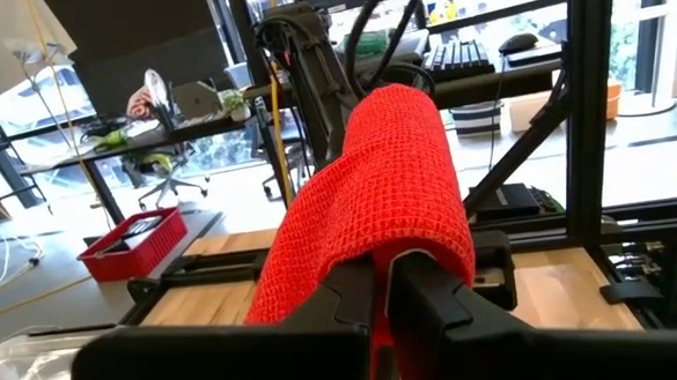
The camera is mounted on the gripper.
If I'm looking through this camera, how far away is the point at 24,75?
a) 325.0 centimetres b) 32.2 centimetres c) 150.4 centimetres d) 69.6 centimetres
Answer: a)
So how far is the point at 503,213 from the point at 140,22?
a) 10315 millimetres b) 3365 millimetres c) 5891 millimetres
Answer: b)
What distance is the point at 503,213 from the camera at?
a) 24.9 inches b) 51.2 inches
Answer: a)
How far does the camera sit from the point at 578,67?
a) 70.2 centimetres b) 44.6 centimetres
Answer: b)
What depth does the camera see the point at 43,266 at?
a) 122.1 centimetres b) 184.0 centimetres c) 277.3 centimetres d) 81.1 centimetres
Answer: c)
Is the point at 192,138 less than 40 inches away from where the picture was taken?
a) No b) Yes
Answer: a)
